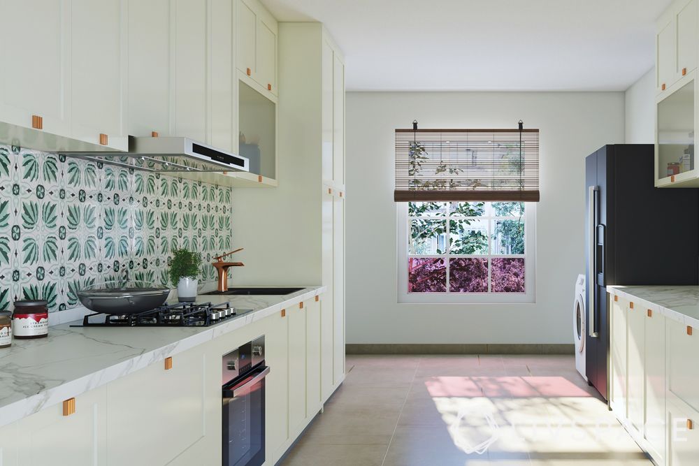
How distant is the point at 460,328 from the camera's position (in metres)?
6.57

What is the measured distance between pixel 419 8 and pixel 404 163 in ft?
8.56

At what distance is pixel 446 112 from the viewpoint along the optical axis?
6.58m

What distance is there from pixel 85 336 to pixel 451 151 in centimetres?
500

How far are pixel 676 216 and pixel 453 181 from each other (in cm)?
255

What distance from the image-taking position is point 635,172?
14.3 ft

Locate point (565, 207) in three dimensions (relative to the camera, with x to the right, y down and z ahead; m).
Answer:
(2.20, -0.26, 6.49)

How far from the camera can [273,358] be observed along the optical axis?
315 cm

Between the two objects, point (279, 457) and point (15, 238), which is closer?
point (15, 238)

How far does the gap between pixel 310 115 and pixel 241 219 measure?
84 cm

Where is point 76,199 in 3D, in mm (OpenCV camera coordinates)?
(-1079, -133, 2529)

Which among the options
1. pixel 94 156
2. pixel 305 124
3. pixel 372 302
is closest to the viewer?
pixel 94 156

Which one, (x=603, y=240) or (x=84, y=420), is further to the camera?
(x=603, y=240)

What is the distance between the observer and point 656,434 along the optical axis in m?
3.30

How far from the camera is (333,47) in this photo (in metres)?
4.73

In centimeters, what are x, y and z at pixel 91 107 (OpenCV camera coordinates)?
(-83, -40, 205)

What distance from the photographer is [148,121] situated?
8.04ft

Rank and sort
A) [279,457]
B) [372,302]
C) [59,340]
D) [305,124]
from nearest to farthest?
[59,340], [279,457], [305,124], [372,302]

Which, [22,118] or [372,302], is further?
[372,302]

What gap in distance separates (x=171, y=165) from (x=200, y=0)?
0.80 m

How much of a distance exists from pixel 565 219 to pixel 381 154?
1.98 m

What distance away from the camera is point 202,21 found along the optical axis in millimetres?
2998

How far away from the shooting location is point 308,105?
4320 millimetres
